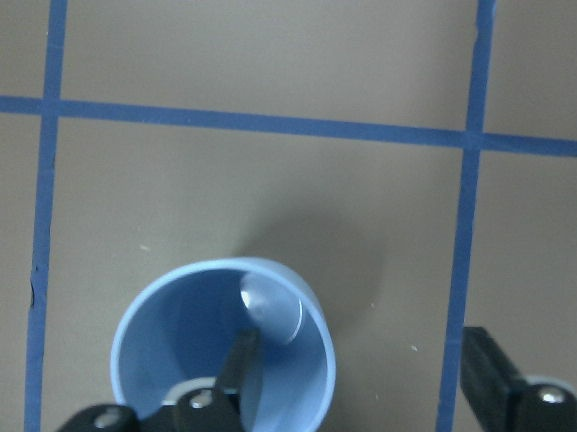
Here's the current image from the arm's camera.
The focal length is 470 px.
Measure how far the cup is from the gripper's fingertips. [centimetres]
9.1 cm.
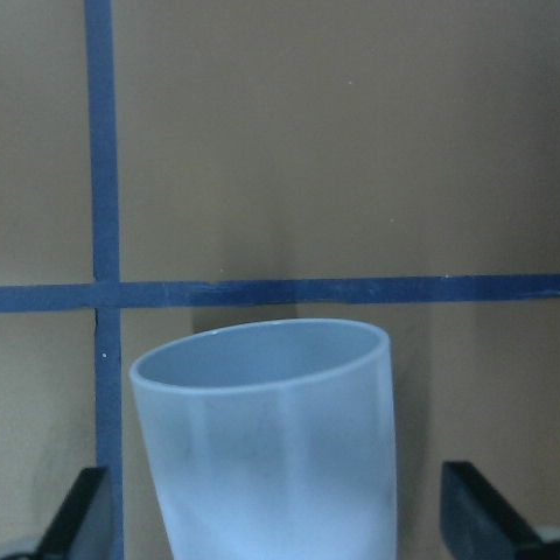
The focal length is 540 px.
Measure how far the cup is from the gripper's fingertips. [centimetres]
1.9 cm.
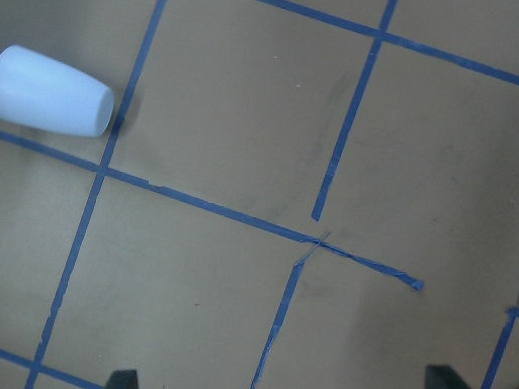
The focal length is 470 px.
Measure how far the cup @ (35, 91) is from the gripper's fingertips. [centimetres]
41.2 cm.
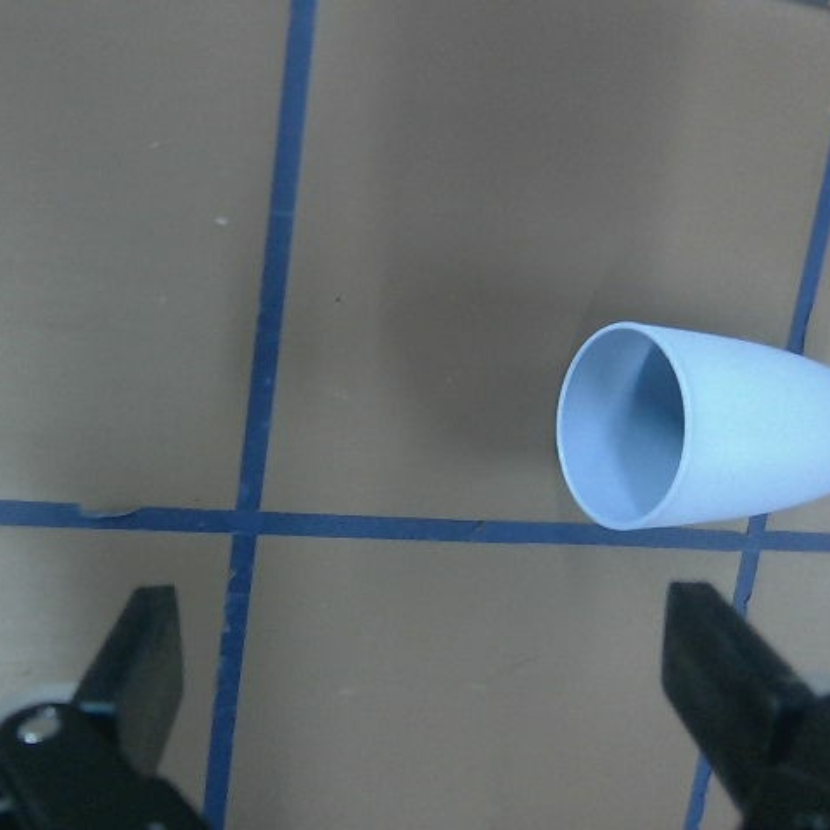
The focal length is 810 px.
Measure how far the cup is from the gripper's fingertips. [centimetres]
18.8 cm.
